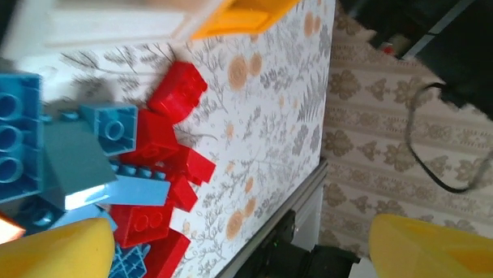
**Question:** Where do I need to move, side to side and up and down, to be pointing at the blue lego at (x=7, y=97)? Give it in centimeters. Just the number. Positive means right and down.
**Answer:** [-11.3, -1.3]

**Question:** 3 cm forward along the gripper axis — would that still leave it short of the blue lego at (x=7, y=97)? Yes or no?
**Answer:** yes

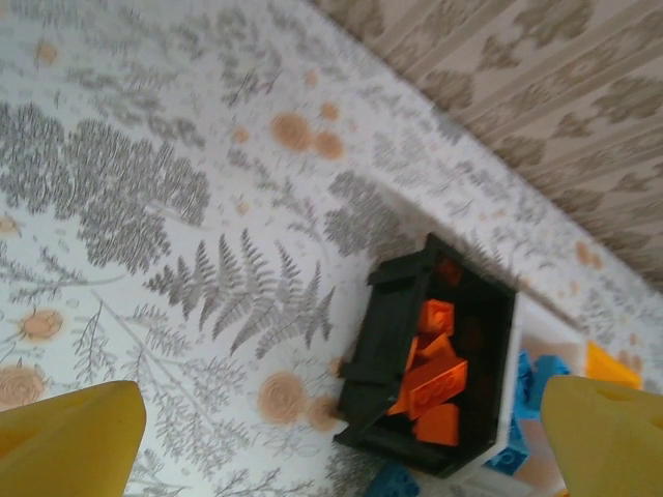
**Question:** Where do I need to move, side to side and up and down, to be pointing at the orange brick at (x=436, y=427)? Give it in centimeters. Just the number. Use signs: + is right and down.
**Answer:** [+8.3, +21.1]

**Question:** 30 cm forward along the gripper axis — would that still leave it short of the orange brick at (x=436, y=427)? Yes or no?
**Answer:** no

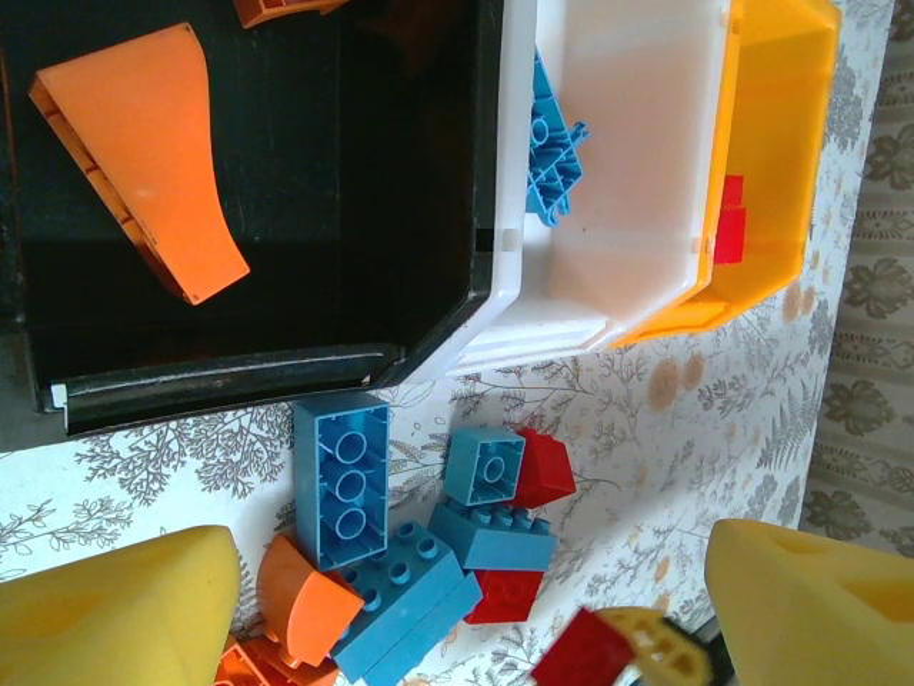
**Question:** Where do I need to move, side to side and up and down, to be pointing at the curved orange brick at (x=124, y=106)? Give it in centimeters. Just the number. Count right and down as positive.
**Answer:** [-8.5, -6.5]

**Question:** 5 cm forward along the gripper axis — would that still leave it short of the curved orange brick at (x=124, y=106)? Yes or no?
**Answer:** yes

